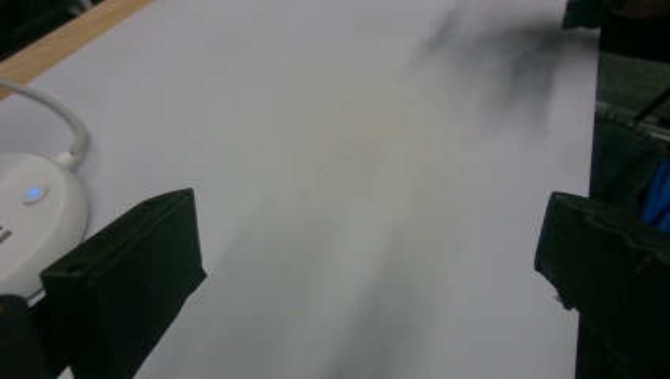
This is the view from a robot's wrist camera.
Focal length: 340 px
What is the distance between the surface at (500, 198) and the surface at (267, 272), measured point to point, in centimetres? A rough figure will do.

roughly 18 centimetres

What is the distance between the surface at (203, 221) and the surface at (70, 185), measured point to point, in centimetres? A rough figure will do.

roughly 9 centimetres

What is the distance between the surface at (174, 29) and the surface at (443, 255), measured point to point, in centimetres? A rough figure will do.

roughly 37 centimetres

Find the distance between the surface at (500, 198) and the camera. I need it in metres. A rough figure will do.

roughly 0.26 metres

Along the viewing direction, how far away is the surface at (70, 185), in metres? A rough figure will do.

roughly 0.24 metres

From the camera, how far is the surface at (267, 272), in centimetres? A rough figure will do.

roughly 22 centimetres

